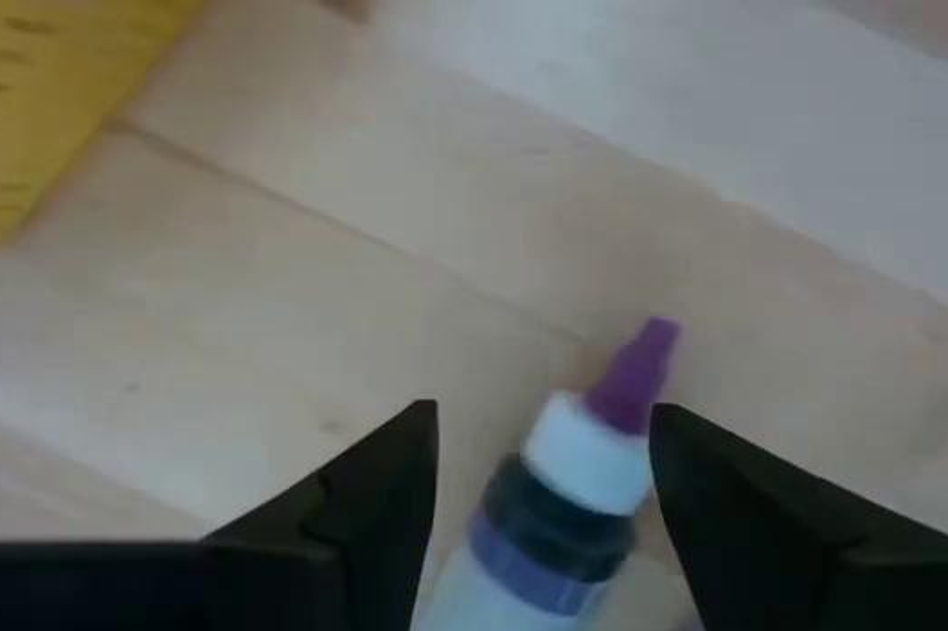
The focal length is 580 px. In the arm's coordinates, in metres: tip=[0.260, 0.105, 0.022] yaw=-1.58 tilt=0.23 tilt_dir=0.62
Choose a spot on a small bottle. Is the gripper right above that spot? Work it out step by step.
Small bottle: pixel (529, 572)
Where the gripper would land: (552, 397)
Error right in the image ≈ -0.003 m
Error up in the image ≈ -0.033 m
Image right, in the arm's axes = (cos(yaw), sin(yaw)) = (cos(-1.58), sin(-1.58)) = (-0.009, -1.000)
Image up, in the arm's axes = (-sin(yaw), cos(yaw)) = (1.000, -0.009)
Move = error right × image right + error up × image up = -0.003 × (-0.009, -1.000) + (-0.033) × (1.000, -0.009) = (-0.033, 0.003) m
New position = tip + move = (0.260, 0.105) + (-0.033, 0.003) = (0.227, 0.108) m
Length of the move = √((-0.033)² + 0.003²) = 0.033 m
Lined up (within 0.02 m)? 0.033 ≥ 0.02, so no
